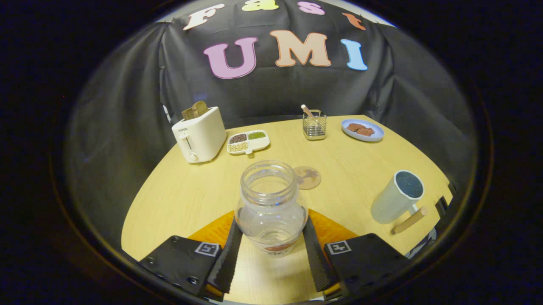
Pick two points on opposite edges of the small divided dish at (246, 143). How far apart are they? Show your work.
Actual size ≈ 15.5 cm
Opposite edges: (226, 146), (269, 138)
Apparent size = √((269 − 226)² + (146 − 138)²) = 44 px
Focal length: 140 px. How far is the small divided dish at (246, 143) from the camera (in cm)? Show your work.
Distance from the camera = focal length × actual size / apparent size = 140 × 15.5 / 44 = 49.3 cm
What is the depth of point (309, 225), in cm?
10.6
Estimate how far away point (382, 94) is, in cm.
72.1
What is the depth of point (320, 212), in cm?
25.7
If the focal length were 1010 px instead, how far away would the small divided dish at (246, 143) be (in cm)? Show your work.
Distance from the camera = focal length × actual size / apparent size = 1010 × 15.5 / 44 = 355.8 cm
